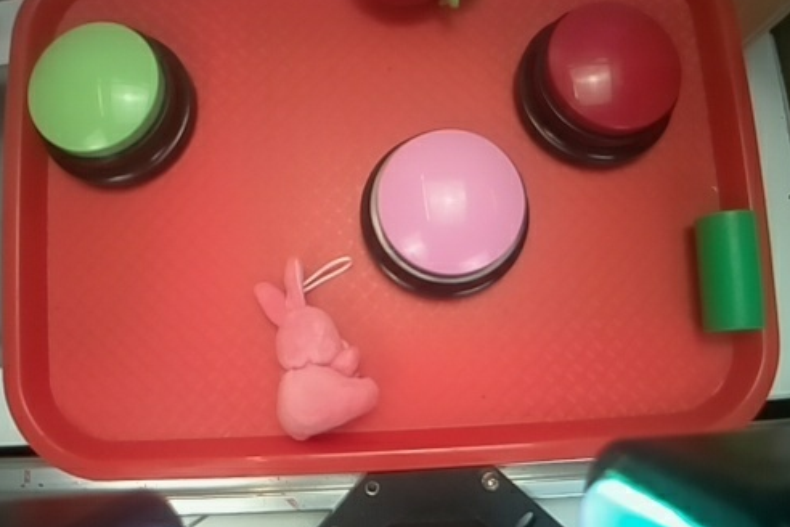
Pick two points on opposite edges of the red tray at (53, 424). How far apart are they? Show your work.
Physical size ≈ 42.2 cm
Edges: (4, 210), (765, 210)
Apparent size = 765 - 4 = 761 px
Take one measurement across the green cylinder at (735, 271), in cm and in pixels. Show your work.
Physical size ≈ 3.0 cm
Edges: (699, 274), (760, 270)
Apparent size = √((760 - 699)² + (274 - 270)²) = 61 px
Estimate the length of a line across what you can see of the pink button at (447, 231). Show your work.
Physical size ≈ 8.2 cm
Edges: (447, 129), (447, 293)
Apparent size = 293 - 129 = 164 px
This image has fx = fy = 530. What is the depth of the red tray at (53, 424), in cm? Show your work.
Distance from the camera = focal length · physical size / apparent size = 530 · 42.2 / 761 = 29.4 cm
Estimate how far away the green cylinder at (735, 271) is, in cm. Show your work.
Distance from the camera = focal length · physical size / apparent size = 530 · 3.0 / 61 = 26.1 cm
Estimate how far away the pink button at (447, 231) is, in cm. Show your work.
Distance from the camera = focal length · physical size / apparent size = 530 · 8.2 / 164 = 26.5 cm
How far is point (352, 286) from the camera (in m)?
0.291
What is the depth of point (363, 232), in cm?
29.0
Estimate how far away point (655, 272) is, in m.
0.288
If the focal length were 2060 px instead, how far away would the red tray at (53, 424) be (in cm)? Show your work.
Distance from the camera = focal length · physical size / apparent size = 2060 · 42.2 / 761 = 114.2 cm
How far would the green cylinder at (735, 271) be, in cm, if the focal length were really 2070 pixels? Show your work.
Distance from the camera = focal length · physical size / apparent size = 2070 · 3.0 / 61 = 101.8 cm
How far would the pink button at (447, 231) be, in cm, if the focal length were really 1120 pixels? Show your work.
Distance from the camera = focal length · physical size / apparent size = 1120 · 8.2 / 164 = 56.0 cm
